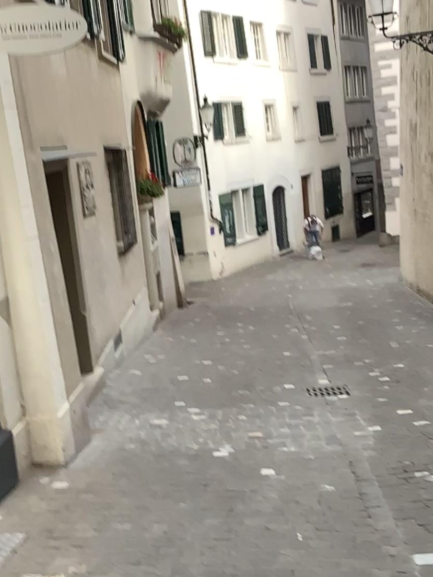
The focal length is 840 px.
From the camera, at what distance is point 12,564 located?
3717 millimetres

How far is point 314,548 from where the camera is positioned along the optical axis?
12.4 feet

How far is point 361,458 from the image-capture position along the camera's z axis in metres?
5.06

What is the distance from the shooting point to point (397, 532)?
3.93 m

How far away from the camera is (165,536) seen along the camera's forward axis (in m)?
3.99

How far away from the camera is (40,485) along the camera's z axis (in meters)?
4.92
